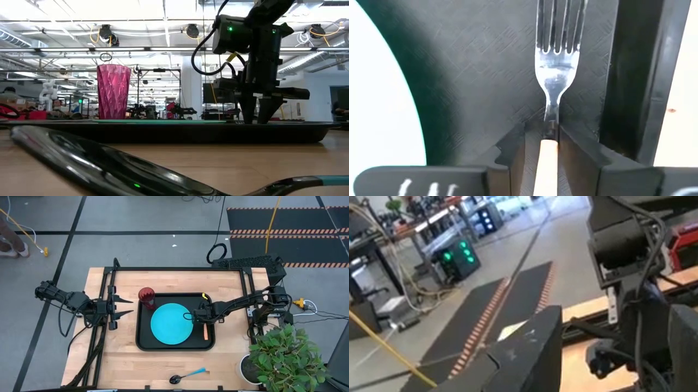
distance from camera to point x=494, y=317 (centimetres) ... 323
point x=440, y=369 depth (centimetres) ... 284
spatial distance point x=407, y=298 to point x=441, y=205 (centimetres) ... 149
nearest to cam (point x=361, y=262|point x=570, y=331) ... point x=570, y=331
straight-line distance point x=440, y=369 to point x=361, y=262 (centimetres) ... 213
